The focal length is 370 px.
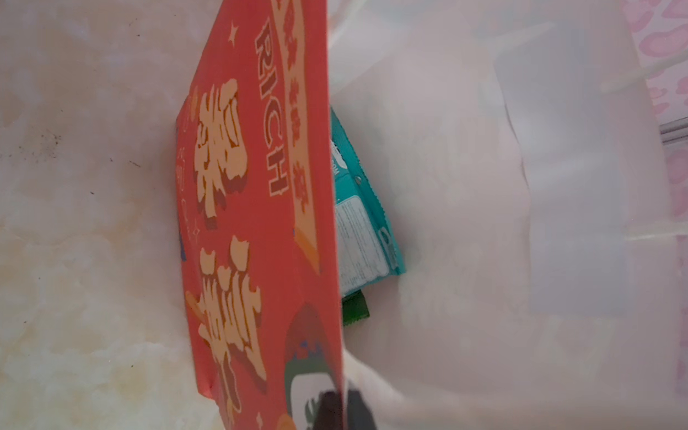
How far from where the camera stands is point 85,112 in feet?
0.92

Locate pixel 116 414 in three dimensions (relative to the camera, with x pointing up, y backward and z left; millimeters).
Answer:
(-132, -266, 161)

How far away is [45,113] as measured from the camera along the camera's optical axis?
10.53 inches

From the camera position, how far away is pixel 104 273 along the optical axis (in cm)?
27.3

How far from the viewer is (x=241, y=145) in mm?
131

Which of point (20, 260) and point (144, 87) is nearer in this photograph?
point (20, 260)

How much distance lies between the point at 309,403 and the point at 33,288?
0.25 metres

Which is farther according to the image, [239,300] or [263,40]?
[239,300]

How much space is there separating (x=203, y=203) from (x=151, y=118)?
16.1 centimetres

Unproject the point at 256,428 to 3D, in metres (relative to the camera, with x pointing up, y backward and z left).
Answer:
(-0.072, -0.137, 0.032)

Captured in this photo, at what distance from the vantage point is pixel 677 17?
57.7 cm

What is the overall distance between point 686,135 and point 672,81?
155mm

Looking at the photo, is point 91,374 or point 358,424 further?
point 91,374

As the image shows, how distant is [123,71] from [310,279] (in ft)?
0.97

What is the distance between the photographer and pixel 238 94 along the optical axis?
13.2 centimetres

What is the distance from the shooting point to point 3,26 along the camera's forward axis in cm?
26.1

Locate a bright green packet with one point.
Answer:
(355,311)

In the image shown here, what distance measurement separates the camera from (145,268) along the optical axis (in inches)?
11.30
